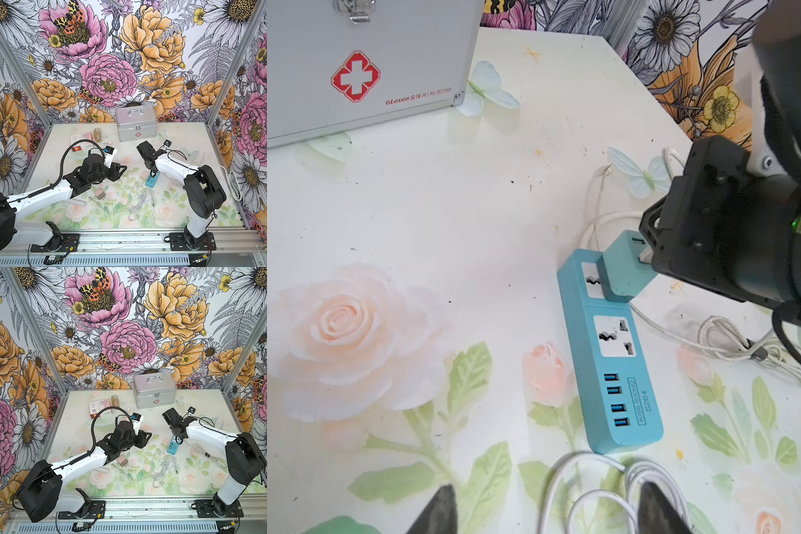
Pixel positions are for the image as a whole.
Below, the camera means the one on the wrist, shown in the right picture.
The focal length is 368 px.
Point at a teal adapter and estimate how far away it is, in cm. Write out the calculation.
Location: (623, 262)
Edges: (608, 248), (646, 285)
Apparent size = √((646 − 608)² + (285 − 248)²) = 53 px
Real size ≈ 4.4 cm
Distance from the camera = focal length × real size / apparent size = 368 × 4.4 / 53 = 30.6 cm
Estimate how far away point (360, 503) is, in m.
0.210
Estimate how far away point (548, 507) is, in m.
0.246
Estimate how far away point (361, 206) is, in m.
0.301
